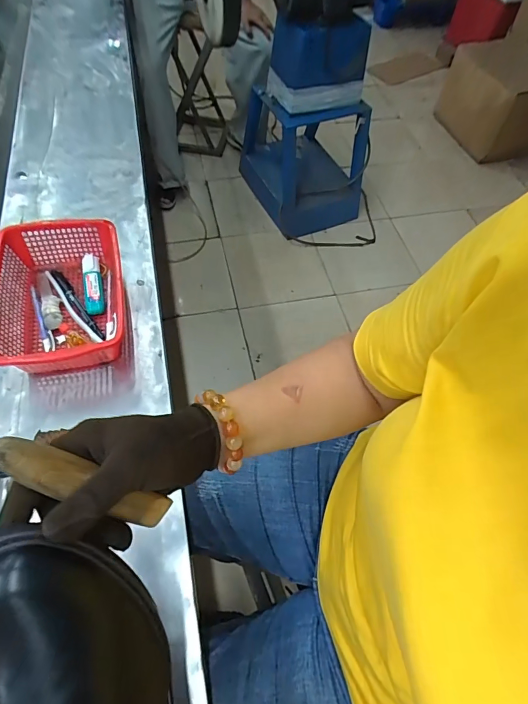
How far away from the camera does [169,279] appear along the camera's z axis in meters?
1.596

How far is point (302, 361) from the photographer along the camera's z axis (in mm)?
367

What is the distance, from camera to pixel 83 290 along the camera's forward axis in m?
0.561

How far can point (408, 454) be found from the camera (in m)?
0.239

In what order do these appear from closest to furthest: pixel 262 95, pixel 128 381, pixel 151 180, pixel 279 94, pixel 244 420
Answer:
pixel 244 420
pixel 128 381
pixel 279 94
pixel 262 95
pixel 151 180

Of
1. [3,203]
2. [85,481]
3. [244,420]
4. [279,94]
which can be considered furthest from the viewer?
[279,94]

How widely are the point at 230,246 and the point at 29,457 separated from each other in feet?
5.215

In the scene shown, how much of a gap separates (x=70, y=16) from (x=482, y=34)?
221.5 centimetres

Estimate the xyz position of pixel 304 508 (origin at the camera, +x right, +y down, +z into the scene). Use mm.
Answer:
(47, 179, 453)

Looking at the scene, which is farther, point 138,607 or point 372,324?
point 372,324

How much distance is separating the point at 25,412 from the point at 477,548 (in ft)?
1.565

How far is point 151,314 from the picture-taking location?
56.0 centimetres

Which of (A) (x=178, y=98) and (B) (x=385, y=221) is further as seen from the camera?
(A) (x=178, y=98)

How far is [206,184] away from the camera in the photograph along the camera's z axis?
77.61 inches

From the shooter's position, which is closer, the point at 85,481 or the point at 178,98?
the point at 85,481

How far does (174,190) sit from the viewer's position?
1.780m

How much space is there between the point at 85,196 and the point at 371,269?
1290 mm

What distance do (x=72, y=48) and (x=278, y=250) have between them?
0.980m

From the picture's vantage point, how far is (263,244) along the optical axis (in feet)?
5.730

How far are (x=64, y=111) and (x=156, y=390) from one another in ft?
2.178

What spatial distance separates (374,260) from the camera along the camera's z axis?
174.9cm

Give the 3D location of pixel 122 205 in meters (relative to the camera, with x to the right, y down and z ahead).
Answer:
(-0.245, -0.253, 0.687)

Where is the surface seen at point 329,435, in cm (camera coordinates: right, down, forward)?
(6.0, 7.6, 36.4)
